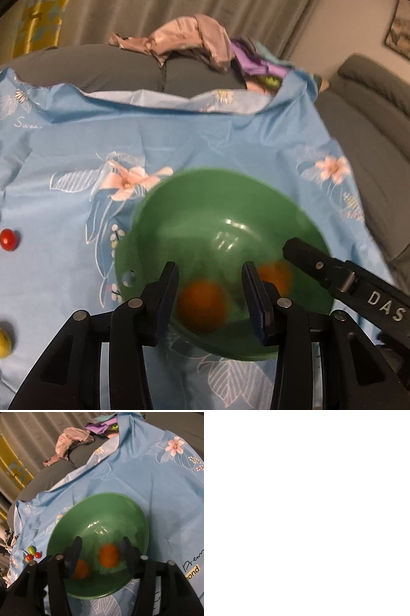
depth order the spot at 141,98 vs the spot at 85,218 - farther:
The spot at 141,98
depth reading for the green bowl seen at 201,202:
241 millimeters
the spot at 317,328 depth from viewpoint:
59 millimeters
